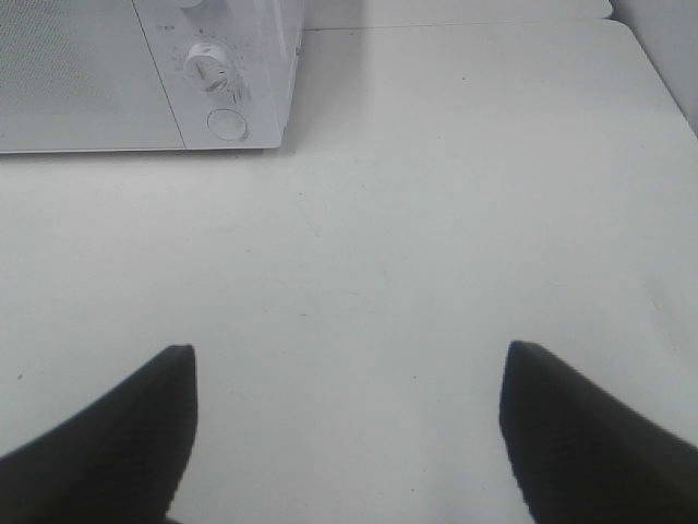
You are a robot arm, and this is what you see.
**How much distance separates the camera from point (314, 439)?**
36 cm

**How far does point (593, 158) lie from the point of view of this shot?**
51 cm

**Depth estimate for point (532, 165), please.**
51 cm

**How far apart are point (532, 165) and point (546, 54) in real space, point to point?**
19 cm

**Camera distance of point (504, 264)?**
44 cm

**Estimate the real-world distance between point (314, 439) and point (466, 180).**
27 cm

